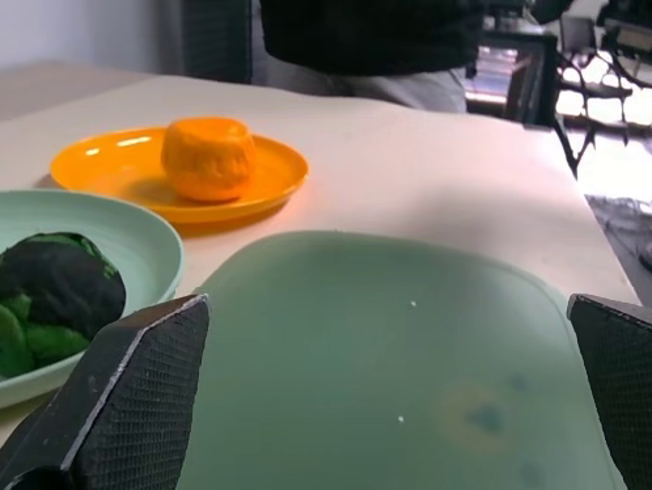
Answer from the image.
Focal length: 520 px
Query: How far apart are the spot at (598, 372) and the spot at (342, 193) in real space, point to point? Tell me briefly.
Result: That's roughly 35.7 cm.
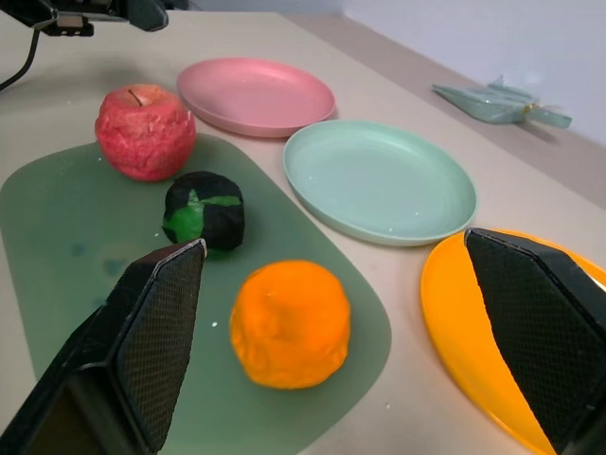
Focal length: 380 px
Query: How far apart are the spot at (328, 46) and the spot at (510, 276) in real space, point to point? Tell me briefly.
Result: That's roughly 71.6 cm.
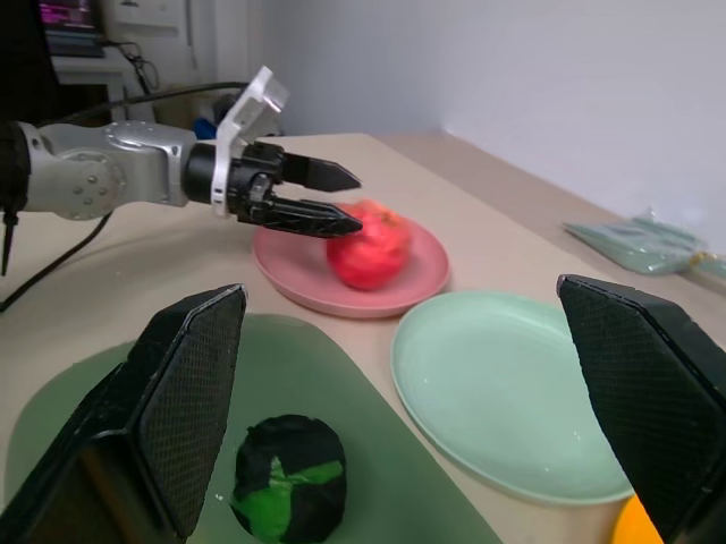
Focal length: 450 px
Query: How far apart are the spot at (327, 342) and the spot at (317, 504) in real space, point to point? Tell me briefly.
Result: That's roughly 15.5 cm.
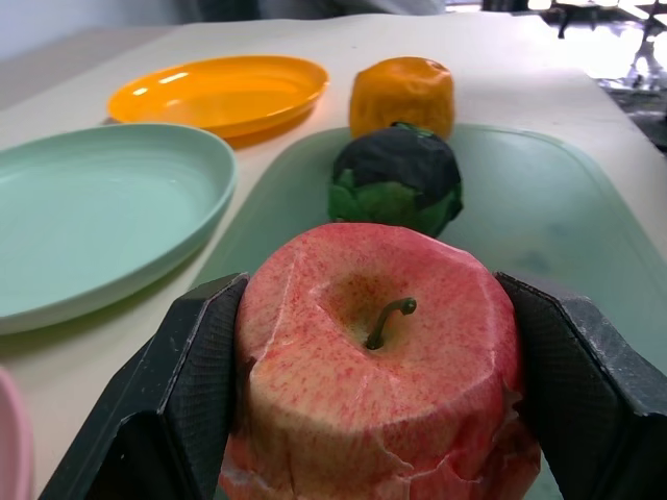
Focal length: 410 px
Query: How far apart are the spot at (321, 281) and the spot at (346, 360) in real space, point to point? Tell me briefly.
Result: That's roughly 2.0 cm.
